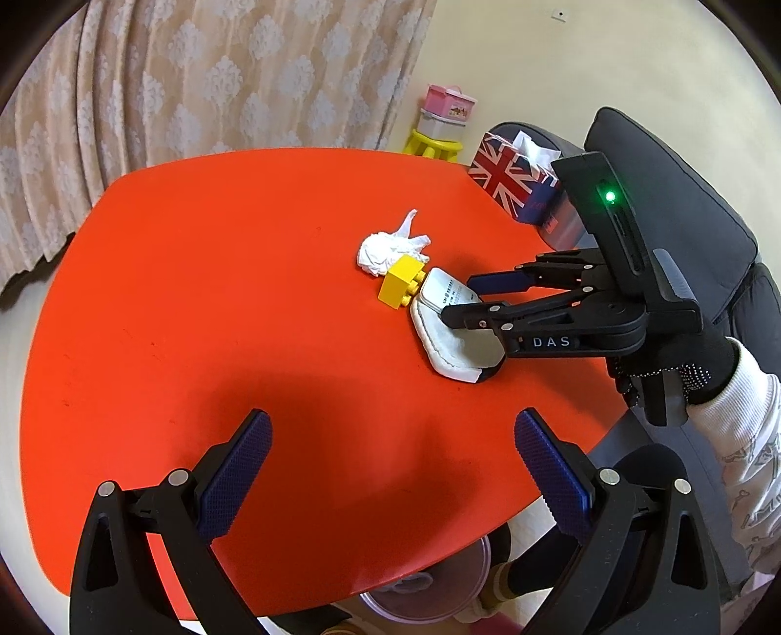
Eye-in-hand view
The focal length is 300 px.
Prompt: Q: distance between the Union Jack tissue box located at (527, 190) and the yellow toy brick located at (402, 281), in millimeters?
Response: Approximately 319 mm.

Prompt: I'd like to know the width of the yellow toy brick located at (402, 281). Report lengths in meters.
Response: Approximately 0.027 m.

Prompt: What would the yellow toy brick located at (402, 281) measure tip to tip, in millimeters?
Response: Approximately 42 mm.

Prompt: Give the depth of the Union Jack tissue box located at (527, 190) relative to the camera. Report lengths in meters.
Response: Approximately 0.393 m.

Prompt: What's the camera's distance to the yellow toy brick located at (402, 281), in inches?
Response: Approximately 8.6 in.

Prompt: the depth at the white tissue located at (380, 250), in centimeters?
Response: Approximately 23.6 cm.

